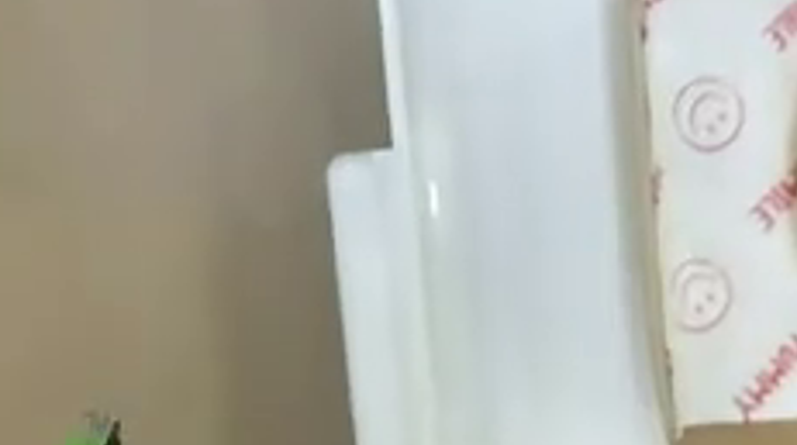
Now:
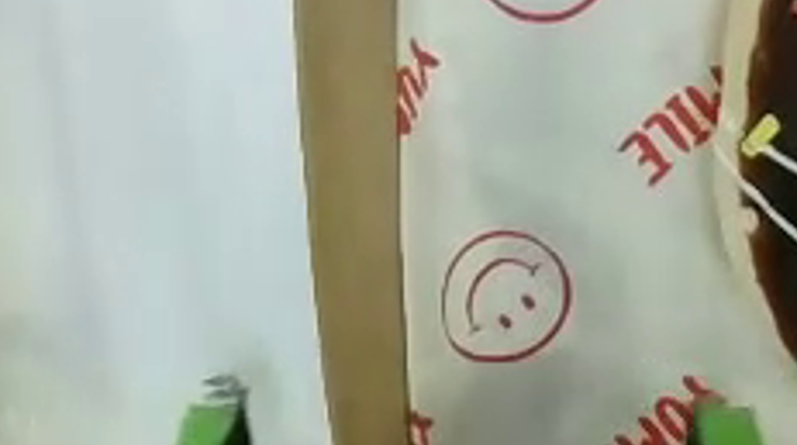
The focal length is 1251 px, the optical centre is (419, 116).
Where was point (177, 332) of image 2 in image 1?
[528, 330]
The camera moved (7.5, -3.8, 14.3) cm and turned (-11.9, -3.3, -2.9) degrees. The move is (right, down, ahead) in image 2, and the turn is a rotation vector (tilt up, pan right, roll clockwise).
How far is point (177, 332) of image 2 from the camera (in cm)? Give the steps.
Match in image 1: (528, 330)
Lens distortion: small
Without the rotation = (528, 330) rotated by (11.9, 3.3, 2.9) degrees = (595, 76)
Parallax in x = 595 − 177 = 418 px
Pixels from centre = 595 − 419 = 176 px
Depth = (focal length × move right − pixels from centre × move ahead) / parallax = (1251 × 7.5 − 176 × 14.3) / 418 = (9382.5 − 2516.8) / 418 = 6865.7 / 418 = 16.4 cm
